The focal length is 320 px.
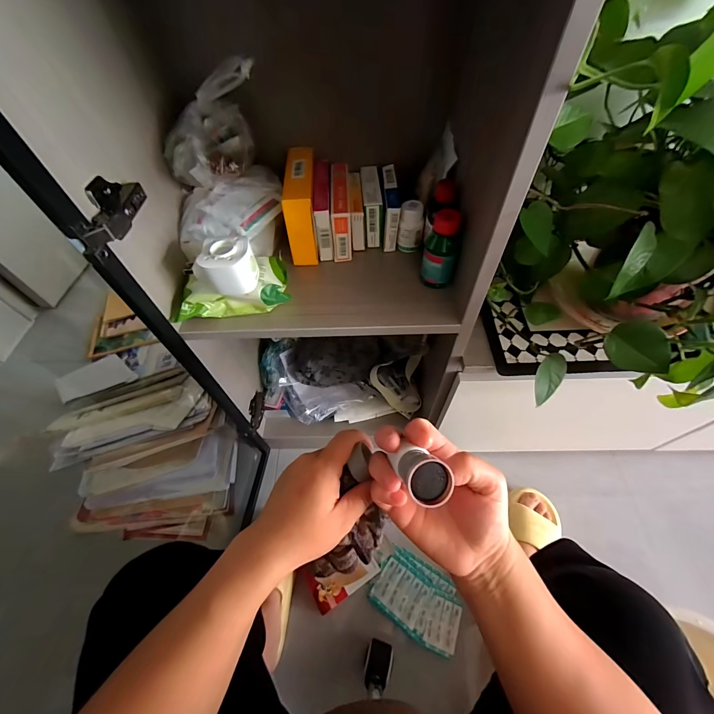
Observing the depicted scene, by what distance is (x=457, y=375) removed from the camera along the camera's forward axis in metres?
0.496

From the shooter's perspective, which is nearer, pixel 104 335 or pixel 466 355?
pixel 466 355

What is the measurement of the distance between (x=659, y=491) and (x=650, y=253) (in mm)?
750

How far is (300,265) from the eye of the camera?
19.03 inches

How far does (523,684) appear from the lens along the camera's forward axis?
0.212 meters

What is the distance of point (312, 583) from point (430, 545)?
19.00 inches

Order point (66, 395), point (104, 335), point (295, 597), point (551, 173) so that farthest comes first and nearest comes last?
point (104, 335) → point (66, 395) → point (295, 597) → point (551, 173)

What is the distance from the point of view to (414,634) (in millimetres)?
587

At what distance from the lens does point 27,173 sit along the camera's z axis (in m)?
0.233

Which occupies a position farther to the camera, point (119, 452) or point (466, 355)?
point (119, 452)

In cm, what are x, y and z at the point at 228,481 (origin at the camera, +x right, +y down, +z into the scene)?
(-27.9, 27.0, 70.3)

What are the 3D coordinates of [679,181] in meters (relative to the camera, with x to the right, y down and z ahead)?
(0.283, -0.154, 0.284)

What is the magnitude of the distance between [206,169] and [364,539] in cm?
42.6

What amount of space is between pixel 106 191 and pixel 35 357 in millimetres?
1110

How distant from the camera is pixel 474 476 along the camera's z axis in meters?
0.225

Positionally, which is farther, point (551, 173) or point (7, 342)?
point (7, 342)

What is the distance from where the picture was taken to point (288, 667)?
0.609 metres

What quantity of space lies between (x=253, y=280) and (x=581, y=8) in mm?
344

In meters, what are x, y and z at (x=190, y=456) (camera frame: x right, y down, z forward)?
(-0.382, 0.229, 0.745)

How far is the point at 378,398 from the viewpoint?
74.1 centimetres

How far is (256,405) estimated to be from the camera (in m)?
0.690

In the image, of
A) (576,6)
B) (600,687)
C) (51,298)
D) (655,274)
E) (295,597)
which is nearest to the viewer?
(576,6)

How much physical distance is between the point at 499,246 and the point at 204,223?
1.160ft
